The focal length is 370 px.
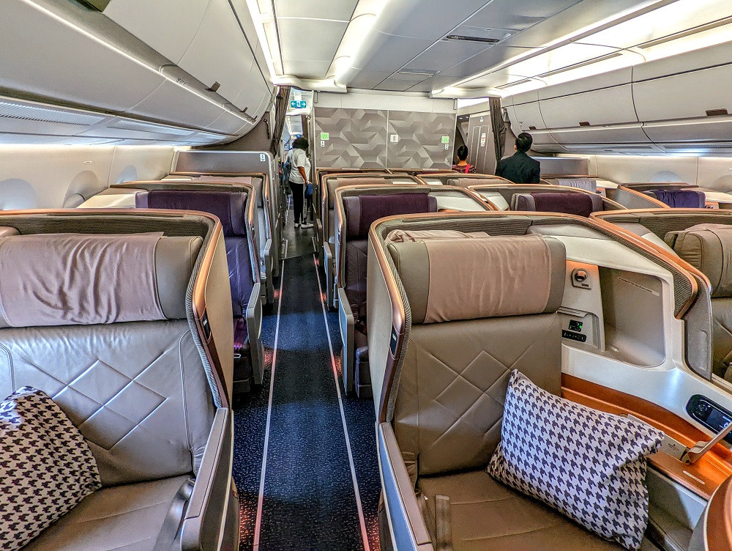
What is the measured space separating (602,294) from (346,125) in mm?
7836

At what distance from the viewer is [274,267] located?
15.6 feet

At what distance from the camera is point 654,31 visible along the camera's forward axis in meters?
3.71

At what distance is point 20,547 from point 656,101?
601 centimetres

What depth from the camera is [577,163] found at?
7.58 metres

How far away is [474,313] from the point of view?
4.84 ft

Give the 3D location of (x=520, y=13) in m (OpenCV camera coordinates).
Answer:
(1.29, -2.19, 3.07)

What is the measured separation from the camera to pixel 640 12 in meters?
3.14

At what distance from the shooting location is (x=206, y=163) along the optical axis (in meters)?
6.44

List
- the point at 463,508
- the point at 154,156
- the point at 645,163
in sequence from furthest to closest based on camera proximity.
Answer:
1. the point at 645,163
2. the point at 154,156
3. the point at 463,508

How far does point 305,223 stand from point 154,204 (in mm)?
5594

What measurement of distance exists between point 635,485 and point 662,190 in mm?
4876

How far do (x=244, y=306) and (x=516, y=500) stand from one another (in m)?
2.30

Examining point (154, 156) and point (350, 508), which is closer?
point (350, 508)

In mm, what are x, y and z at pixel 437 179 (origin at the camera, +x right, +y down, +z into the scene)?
(1137, -1533, 5836)

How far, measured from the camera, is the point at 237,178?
478 centimetres

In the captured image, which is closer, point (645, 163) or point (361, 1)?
point (361, 1)

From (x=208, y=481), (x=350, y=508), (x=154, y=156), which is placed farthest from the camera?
(x=154, y=156)

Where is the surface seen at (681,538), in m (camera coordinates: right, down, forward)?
(0.98, 0.82, 1.14)

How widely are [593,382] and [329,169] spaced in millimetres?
6225

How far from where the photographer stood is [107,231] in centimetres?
160

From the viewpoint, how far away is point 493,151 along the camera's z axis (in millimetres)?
8914

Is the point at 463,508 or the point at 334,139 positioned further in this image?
the point at 334,139
